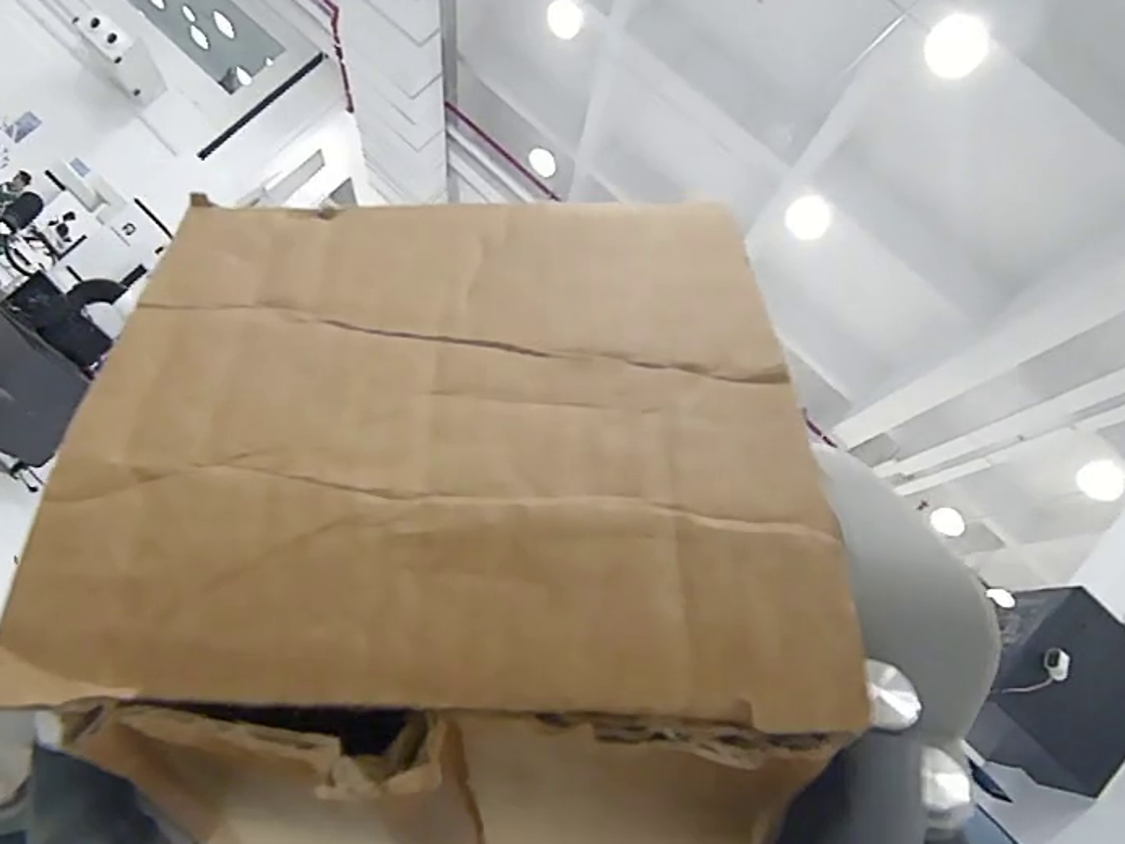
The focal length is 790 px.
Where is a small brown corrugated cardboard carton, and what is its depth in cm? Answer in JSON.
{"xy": [432, 557], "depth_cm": 7.6}
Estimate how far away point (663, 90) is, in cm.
469.0
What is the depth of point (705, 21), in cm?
415.5
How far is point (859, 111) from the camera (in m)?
3.82
